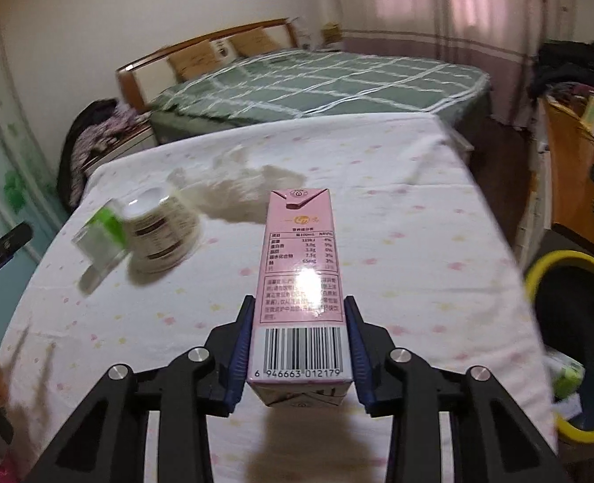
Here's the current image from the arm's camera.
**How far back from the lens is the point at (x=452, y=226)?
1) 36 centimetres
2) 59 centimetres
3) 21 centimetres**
3

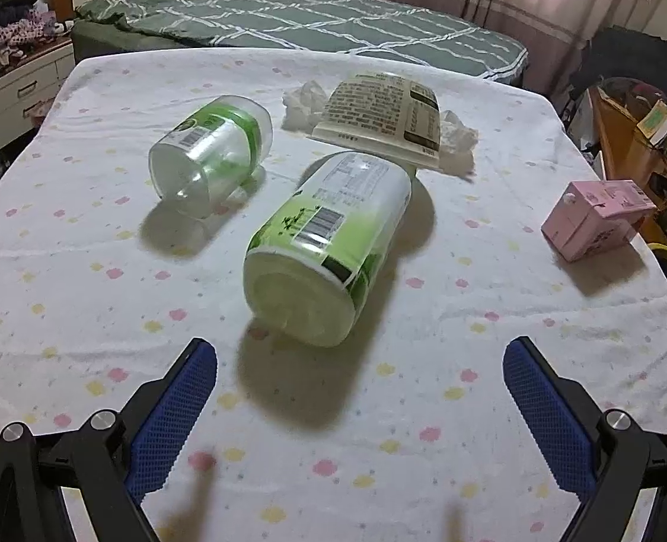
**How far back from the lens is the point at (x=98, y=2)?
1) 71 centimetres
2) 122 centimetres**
2

